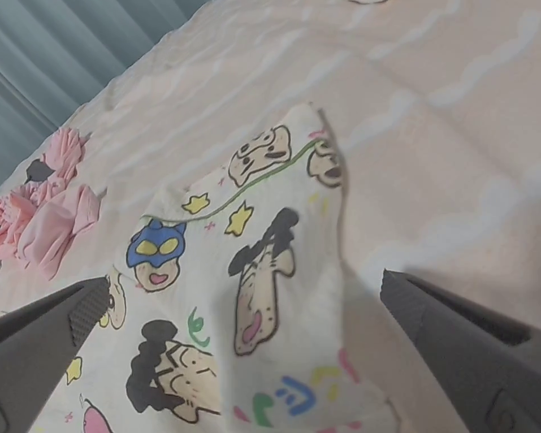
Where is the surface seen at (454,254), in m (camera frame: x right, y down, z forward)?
(0.071, 0.018, 0.107)

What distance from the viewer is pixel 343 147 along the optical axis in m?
0.164

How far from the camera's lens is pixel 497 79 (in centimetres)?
13.2

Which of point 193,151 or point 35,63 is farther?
point 35,63

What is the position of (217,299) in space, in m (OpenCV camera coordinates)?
(-0.024, 0.039, 0.136)

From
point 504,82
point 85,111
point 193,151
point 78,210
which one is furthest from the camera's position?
point 85,111

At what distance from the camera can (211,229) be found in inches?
7.22

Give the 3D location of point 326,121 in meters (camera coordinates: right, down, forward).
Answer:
(0.037, -0.060, 0.182)

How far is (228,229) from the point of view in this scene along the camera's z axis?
0.572 feet

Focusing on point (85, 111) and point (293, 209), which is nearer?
point (293, 209)

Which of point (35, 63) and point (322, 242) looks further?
point (35, 63)

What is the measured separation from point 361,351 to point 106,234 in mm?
242

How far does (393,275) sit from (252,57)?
28.1 centimetres

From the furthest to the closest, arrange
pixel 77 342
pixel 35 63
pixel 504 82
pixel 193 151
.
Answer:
pixel 35 63 → pixel 193 151 → pixel 504 82 → pixel 77 342

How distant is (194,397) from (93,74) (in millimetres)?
1513

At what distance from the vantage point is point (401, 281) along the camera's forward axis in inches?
3.65

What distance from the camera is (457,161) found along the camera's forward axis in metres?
0.124

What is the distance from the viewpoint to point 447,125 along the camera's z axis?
13.5 centimetres

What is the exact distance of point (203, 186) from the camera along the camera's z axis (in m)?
0.219

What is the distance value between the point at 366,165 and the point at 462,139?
1.98 inches

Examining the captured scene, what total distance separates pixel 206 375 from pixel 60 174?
487mm

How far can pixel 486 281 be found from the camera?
97mm

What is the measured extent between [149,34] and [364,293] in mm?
1384
